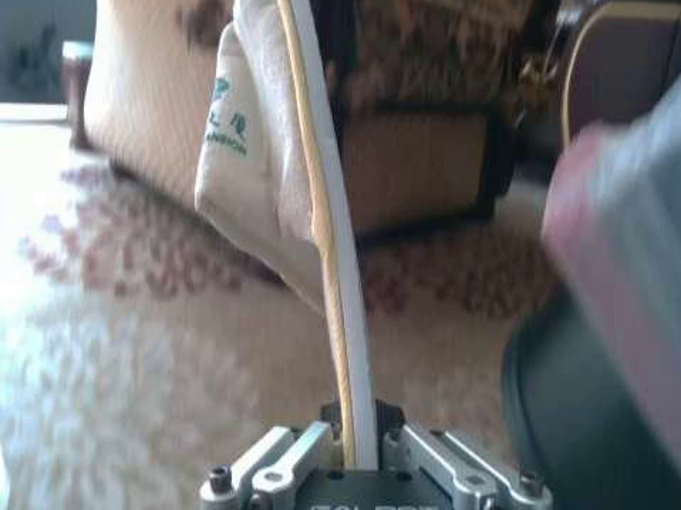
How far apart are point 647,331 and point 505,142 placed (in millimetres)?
1157

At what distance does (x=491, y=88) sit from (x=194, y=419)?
97.0cm

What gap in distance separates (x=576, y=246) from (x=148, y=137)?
101.2 cm

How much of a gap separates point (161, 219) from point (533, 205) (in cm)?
125.7

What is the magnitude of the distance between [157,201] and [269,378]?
719 mm

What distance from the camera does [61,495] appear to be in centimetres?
43.8

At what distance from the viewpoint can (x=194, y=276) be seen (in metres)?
0.869

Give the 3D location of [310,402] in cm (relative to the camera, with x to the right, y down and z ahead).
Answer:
(-4.0, 14.6, 60.4)

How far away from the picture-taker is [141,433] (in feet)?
1.695

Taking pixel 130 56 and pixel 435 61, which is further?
pixel 130 56

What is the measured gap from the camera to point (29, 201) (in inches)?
42.63

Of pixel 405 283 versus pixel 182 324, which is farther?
pixel 405 283

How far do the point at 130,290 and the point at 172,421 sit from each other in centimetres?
31.5

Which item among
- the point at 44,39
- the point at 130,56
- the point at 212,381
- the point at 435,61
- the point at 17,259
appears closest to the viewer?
the point at 212,381

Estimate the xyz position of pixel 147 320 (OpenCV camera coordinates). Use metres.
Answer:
(-0.303, 0.077, 0.716)

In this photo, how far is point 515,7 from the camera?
4.155 ft

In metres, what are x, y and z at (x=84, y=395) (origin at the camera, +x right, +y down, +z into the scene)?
(-0.315, 0.130, 0.559)

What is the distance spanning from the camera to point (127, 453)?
49.0cm

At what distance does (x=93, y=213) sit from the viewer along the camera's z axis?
1065 mm

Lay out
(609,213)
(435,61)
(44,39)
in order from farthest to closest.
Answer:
(44,39) → (435,61) → (609,213)

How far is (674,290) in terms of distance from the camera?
25.3 cm

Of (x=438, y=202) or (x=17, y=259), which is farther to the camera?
(x=438, y=202)

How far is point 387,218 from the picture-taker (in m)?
1.092
